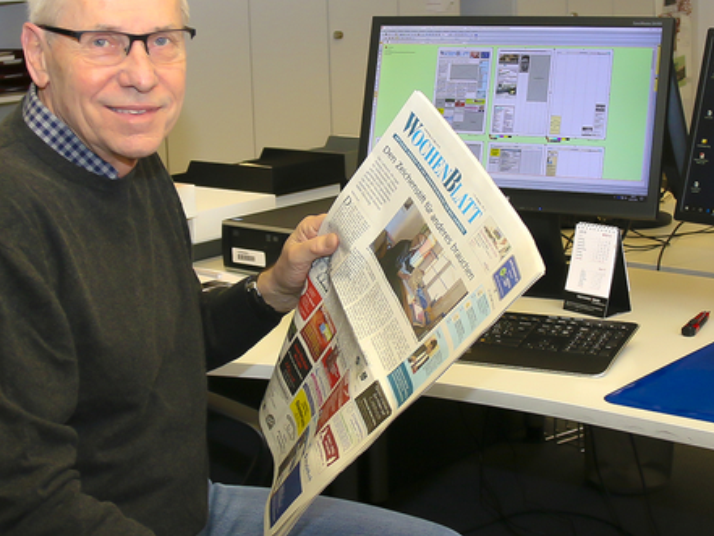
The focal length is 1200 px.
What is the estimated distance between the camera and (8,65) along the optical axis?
4386mm

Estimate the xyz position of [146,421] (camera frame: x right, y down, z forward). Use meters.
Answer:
(-0.24, 0.17, 1.34)

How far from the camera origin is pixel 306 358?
1.44 meters

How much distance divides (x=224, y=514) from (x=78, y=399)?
353 millimetres

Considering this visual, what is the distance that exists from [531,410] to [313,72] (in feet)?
12.6

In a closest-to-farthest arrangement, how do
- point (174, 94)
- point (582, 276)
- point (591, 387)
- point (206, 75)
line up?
point (174, 94) < point (591, 387) < point (582, 276) < point (206, 75)

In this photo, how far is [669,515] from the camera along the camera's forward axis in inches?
114

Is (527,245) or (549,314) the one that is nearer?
(527,245)

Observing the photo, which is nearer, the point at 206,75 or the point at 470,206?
the point at 470,206

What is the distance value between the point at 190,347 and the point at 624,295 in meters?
0.91

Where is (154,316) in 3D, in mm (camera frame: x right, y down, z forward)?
(-234, 56, 1377)

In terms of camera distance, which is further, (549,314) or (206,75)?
(206,75)

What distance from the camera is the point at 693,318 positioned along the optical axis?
2.01m

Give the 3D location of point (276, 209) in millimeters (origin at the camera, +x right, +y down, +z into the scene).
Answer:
(-171, -122, 2526)

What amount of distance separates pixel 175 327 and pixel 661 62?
1038 millimetres

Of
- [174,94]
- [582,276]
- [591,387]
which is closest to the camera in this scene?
[174,94]

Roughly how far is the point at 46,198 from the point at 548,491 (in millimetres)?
2105

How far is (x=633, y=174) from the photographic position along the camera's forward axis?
2.08m

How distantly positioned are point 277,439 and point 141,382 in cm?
24

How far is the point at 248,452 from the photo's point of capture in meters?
1.83

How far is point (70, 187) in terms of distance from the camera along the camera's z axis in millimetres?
1324

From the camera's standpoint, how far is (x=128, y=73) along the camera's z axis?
1.32 m

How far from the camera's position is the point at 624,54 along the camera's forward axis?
2.08 metres
